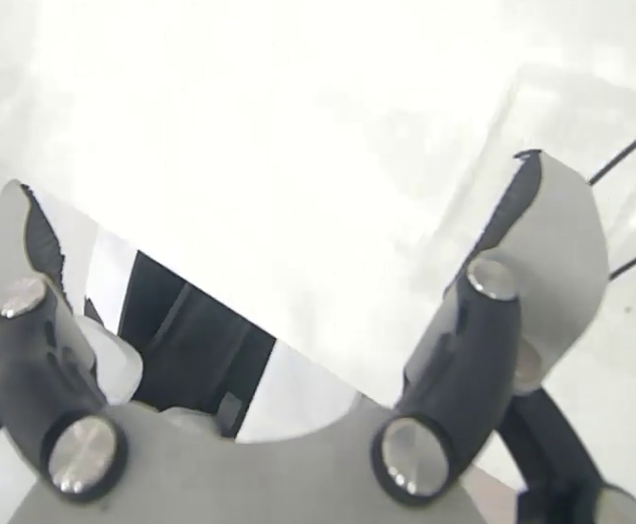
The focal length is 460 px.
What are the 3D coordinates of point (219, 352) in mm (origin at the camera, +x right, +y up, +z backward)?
(-187, -160, -867)

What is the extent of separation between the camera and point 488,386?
0.237 ft

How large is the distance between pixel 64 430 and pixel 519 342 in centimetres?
7.3

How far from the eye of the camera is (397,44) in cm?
20.8

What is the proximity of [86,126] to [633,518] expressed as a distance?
348 mm

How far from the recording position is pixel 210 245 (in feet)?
0.989

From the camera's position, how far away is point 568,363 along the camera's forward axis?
0.245 meters

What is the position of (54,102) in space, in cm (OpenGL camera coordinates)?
(-21.3, 12.9, -30.8)

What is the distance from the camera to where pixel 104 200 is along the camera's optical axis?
0.325 metres

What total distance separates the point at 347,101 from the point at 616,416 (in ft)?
0.655

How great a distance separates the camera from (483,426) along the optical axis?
71 millimetres

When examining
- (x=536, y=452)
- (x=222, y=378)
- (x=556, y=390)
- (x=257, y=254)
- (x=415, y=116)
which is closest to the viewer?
(x=536, y=452)

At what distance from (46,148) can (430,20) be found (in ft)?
1.038

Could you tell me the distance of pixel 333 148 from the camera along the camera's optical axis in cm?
24.2

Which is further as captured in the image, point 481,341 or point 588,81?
point 588,81

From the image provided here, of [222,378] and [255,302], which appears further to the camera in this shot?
[222,378]

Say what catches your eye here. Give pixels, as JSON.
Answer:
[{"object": "clear tray", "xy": [532, 100]}]

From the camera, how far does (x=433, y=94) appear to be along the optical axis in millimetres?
213
